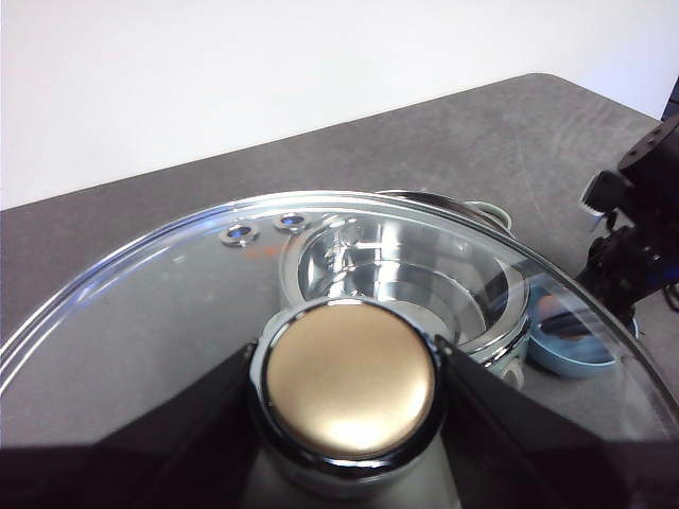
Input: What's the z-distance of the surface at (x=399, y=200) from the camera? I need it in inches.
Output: From the lens, the surface at (x=399, y=200) is about 8.8 in away.
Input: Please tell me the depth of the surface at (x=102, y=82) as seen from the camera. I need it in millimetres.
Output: From the viewpoint of this photo, the surface at (x=102, y=82) is 725 mm away.
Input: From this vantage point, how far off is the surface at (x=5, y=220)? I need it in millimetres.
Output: From where the picture was taken, the surface at (x=5, y=220) is about 751 mm away.
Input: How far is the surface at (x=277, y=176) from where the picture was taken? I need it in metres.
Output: The distance from the camera to the surface at (x=277, y=176) is 0.827 m.
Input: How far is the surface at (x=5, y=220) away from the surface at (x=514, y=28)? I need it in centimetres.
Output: The 3D distance between the surface at (x=5, y=220) and the surface at (x=514, y=28) comes to 102.6 cm.
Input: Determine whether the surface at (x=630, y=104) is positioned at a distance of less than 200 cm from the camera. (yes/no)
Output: yes
